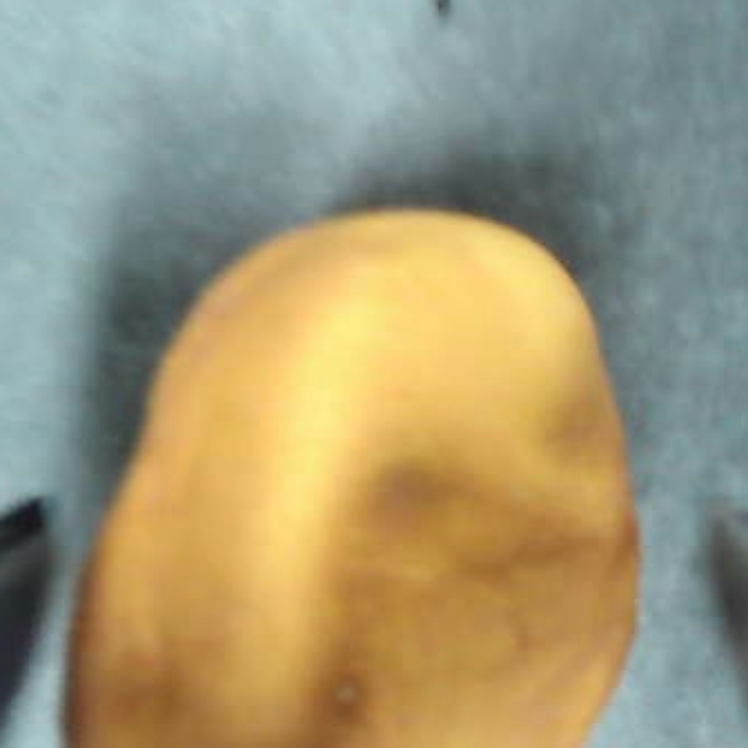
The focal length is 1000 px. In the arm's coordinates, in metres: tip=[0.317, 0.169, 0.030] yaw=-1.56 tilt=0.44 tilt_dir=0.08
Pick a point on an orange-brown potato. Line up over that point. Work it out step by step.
Orange-brown potato: at (363, 571)
Spot straight below the gripper: (384, 522)
Offset right in the picture: about -0.001 m
Offset up in the picture: about 0.001 m
Picture right, in the arm's axes = (cos(yaw), sin(yaw)) = (cos(-1.56), sin(-1.56)) = (0.011, -1.000)
Picture up, in the arm's axes = (-sin(yaw), cos(yaw)) = (1.000, 0.011)
Move = offset right * picture right + offset up * picture up = -0.001 * (0.011, -1.000) + 0.001 * (1.000, 0.011) = (0.001, 0.001) m
New position = tip + move = (0.317, 0.169) + (0.001, 0.001) = (0.318, 0.170) m
Distance to move = sqrt(0.001^2 + 0.001^2) = 0.001 m
Lined up before moving (within 0.02 m)? 0.001 < 0.02, so yes
